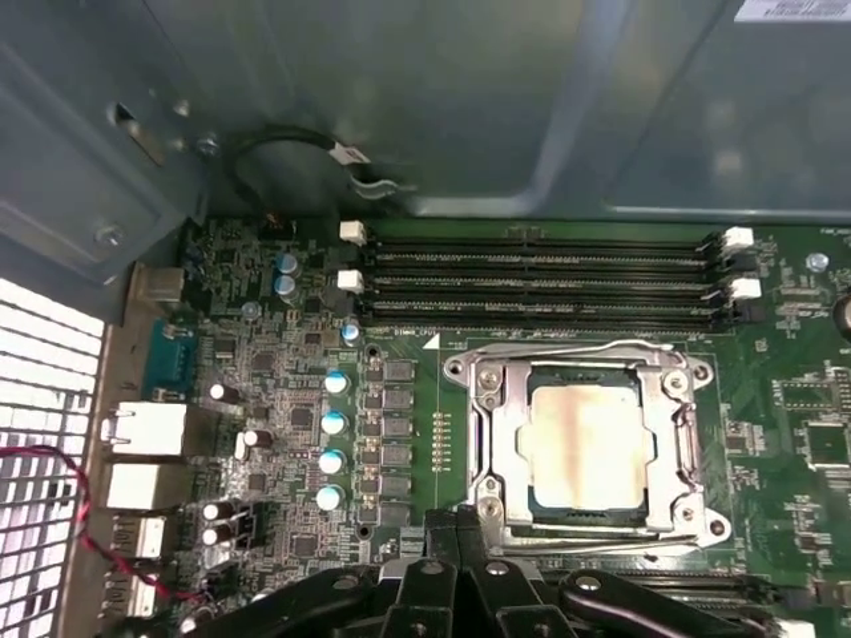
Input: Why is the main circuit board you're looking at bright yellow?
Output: The main circuit board is actually green, not yellow.
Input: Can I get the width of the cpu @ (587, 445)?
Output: Roughly 4.9 centimeters
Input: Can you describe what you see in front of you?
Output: I'm looking down at a green circuit board inside a grey metal case, with a processor held in a metal socket frame. Long black memory slots run above and below the socket, and metal ports line the left side. My black gripper is visible at the bottom edge.
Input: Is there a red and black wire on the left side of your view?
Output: Yes, there is.
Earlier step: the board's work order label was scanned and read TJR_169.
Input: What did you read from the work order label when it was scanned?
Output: The work order label read TJR_169.
